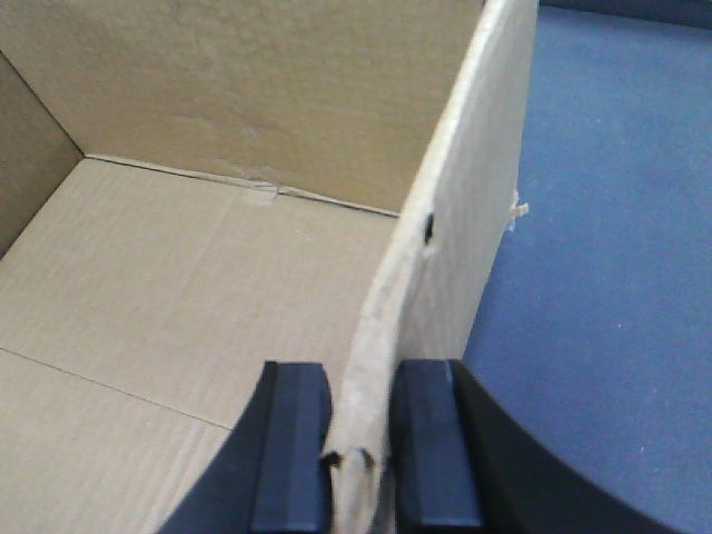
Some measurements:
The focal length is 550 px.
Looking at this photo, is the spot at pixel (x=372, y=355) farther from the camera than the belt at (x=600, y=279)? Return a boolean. False
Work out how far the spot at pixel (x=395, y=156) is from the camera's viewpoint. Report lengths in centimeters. 30.9 cm
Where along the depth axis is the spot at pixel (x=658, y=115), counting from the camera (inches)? 24.3 in
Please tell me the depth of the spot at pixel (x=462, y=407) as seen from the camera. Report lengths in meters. 0.094 m
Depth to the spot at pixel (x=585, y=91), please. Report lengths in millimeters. 649 mm
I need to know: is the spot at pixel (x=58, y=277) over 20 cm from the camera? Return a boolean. True
